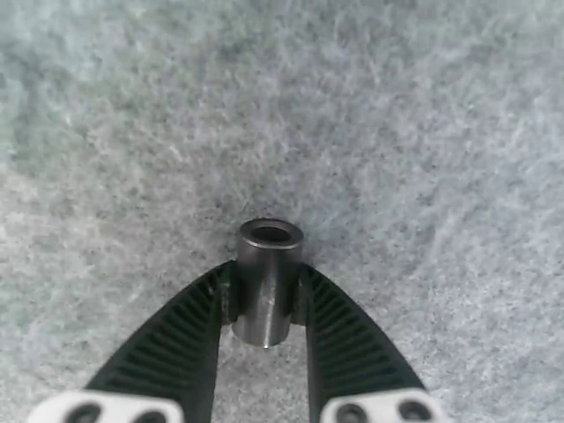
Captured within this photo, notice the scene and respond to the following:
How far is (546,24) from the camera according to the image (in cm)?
10.4

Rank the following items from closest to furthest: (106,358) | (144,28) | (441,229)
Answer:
(144,28) < (441,229) < (106,358)

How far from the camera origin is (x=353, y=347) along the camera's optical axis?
0.09m

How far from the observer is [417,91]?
0.11 metres

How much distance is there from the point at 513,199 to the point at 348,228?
0.167ft

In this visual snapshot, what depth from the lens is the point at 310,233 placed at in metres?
0.13

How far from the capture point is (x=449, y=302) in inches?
5.36

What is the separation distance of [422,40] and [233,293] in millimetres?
87

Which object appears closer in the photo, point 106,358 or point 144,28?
point 144,28

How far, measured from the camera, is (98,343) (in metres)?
0.14

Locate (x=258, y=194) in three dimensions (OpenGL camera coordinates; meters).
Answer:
(-0.010, 0.005, -0.122)

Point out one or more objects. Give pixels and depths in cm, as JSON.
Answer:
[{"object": "dark sleeve", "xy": [267, 278], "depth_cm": 11.2}]

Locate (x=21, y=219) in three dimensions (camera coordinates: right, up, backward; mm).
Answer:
(-86, -2, -127)

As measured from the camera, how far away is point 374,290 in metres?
0.14

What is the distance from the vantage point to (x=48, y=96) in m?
0.11

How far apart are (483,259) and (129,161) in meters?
0.12

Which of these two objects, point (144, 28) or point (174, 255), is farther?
point (174, 255)

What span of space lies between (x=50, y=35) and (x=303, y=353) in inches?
4.97
